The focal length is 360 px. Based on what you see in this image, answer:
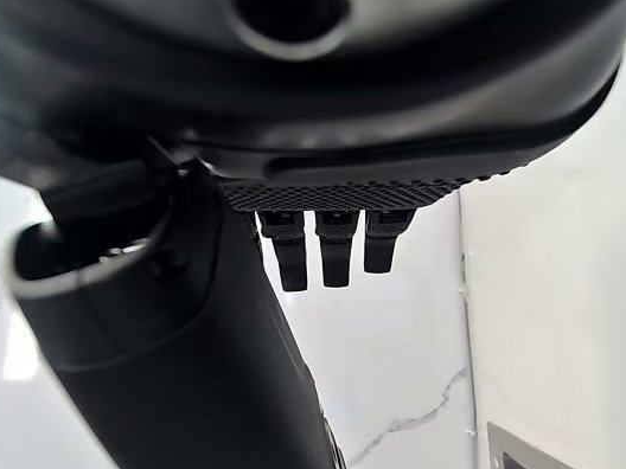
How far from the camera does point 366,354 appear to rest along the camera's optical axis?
0.472 metres

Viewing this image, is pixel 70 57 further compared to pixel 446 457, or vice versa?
pixel 446 457

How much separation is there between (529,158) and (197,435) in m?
0.082

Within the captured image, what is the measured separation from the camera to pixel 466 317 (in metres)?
0.464

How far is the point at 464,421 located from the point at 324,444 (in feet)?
1.414

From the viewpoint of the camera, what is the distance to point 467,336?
45.7cm

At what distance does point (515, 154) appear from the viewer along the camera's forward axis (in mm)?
69

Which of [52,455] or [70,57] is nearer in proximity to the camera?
[70,57]

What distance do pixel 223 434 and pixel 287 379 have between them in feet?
0.052

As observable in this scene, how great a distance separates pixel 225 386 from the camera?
61 millimetres

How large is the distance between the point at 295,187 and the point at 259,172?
16 mm

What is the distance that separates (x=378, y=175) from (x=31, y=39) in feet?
0.182

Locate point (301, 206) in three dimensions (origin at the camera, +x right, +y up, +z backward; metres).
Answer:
(-0.003, 0.007, -0.097)

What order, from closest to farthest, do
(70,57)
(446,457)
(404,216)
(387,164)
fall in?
(70,57), (387,164), (404,216), (446,457)

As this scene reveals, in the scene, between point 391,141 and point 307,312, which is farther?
point 307,312

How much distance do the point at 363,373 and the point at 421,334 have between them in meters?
0.094

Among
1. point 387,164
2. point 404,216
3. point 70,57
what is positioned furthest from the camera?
point 404,216

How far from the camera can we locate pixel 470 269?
48.0 centimetres

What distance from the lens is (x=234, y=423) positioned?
6.3 centimetres

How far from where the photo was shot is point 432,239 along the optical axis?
1.642ft

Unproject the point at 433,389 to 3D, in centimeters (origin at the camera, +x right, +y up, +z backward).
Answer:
(15.6, -20.0, -44.6)

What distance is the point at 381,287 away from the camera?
19.47 inches

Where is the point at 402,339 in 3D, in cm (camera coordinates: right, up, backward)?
(12.1, -14.2, -47.0)
